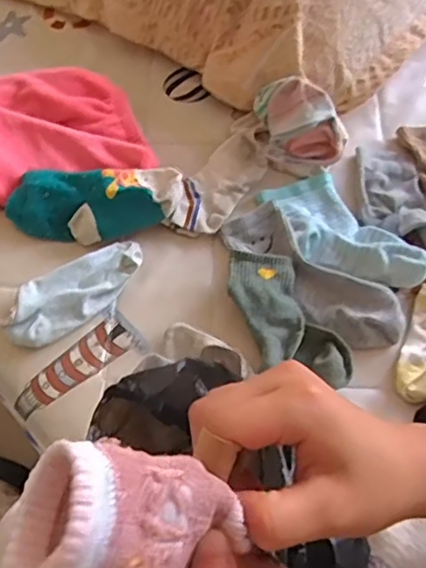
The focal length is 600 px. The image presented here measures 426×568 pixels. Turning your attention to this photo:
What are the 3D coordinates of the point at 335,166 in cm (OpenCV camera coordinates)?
(14.8, -14.5, 74.0)

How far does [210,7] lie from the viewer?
732 mm

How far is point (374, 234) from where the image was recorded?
26.41 inches

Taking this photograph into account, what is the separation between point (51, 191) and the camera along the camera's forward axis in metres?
0.67

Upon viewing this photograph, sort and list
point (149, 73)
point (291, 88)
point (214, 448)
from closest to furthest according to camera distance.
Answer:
point (214, 448) → point (291, 88) → point (149, 73)

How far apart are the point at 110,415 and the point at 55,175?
307 mm

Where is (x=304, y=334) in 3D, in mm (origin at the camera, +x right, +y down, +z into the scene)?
(92, 50, 631)

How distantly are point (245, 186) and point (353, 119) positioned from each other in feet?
0.58

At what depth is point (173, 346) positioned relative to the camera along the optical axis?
61.6cm

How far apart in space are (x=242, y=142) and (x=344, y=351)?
27.9cm

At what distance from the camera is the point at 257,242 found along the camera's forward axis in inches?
27.56

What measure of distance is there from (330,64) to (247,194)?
0.610ft

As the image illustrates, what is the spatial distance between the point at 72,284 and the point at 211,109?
310 mm

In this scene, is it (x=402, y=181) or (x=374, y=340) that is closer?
(x=374, y=340)

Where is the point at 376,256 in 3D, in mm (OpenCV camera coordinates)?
(171, -31, 656)

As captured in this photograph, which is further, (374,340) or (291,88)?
(291,88)

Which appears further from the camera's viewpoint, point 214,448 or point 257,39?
point 257,39

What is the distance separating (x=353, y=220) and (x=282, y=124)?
0.455 ft

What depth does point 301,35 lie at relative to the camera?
0.70m

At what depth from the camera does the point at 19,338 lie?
0.60 m

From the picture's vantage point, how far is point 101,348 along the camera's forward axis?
0.63m

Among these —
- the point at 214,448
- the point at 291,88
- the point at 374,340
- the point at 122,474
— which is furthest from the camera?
the point at 291,88

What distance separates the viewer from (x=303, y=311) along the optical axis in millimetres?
648
